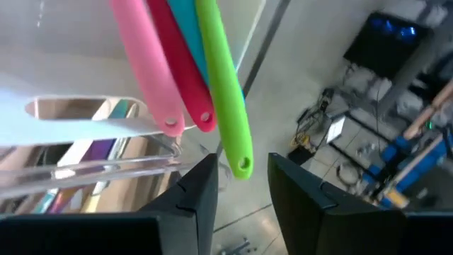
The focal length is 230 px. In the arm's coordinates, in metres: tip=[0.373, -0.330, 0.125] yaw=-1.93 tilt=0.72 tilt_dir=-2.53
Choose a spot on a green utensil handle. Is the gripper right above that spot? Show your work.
Green utensil handle: at (225, 88)
Spot straight below the gripper: (233, 151)
Gap right in the image ~ 0.009 m (measured parallel to the ground, though from here the point appears left of the landing spot)
Gap up in the image ~ 0.024 m
Image right, in the arm's axes = (cos(yaw), sin(yaw)) = (cos(-1.93), sin(-1.93)) = (-0.352, -0.936)
Image up, in the arm's axes = (-sin(yaw), cos(yaw)) = (0.936, -0.352)
Move = gap right * image right + gap up * image up = 0.009 * (-0.352, -0.936) + 0.024 * (0.936, -0.352) = (0.019, -0.017) m
Goal = tip + move = (0.373, -0.330) + (0.019, -0.017) = (0.392, -0.347) m
Length of the move = sqrt(0.019**2 + (-0.017)**2) = 0.025 m
Lined up (within 0.02 m)? 0.025 >= 0.02, so no
